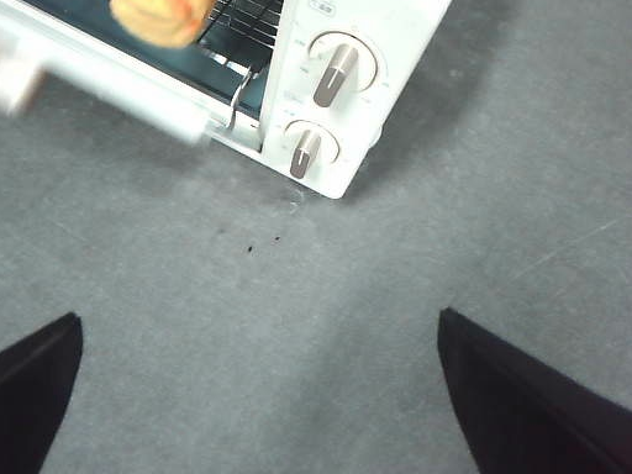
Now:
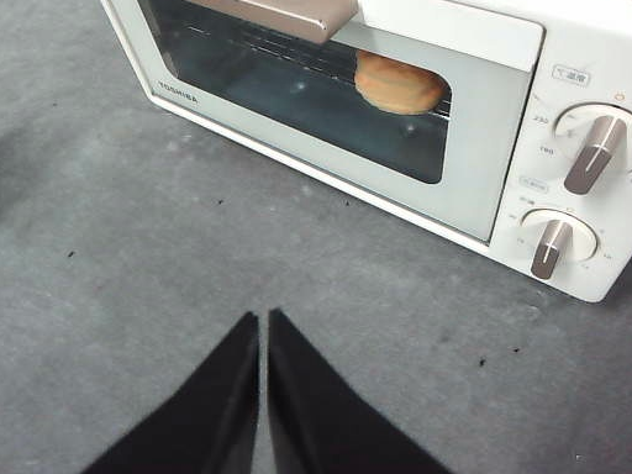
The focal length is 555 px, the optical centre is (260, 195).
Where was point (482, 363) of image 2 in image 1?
[250, 249]
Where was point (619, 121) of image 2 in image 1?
[353, 49]
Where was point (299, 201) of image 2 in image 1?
[93, 106]
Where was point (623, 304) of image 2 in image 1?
[358, 200]
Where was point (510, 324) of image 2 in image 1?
[274, 217]
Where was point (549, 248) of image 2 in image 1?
[303, 153]
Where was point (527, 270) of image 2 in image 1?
[287, 172]
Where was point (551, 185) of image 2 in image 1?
[306, 100]
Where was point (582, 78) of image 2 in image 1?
[329, 9]
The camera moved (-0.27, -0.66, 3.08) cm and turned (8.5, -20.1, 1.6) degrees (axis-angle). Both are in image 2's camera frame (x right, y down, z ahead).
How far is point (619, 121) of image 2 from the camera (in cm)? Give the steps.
Match in image 1: (353, 49)
Lens distortion: small
With the camera's turn undone = (353, 49) rotated by (-8.5, 20.1, -1.6) degrees = (566, 116)
Shift in x = 566 − 619 = -53 px
Pixels from centre = 566 − 260 = 306 px
Depth = (focal length × move right − pixels from centre × move ahead) ÷ shift = (555 × (-0.27) − 306 × 3.08) ÷ (-53) = (-149.85 − 942.48) ÷ (-53) = -1092.33 ÷ (-53) = 20.6 cm
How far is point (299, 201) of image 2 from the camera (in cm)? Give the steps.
Match in image 1: (93, 106)
Lens distortion: small
With the camera's turn undone = (93, 106) rotated by (-8.5, 20.1, -1.6) degrees = (292, 194)
Shift in x = 292 − 299 = -7 px, too small to triangulate
Depth ≈ 43.2 cm
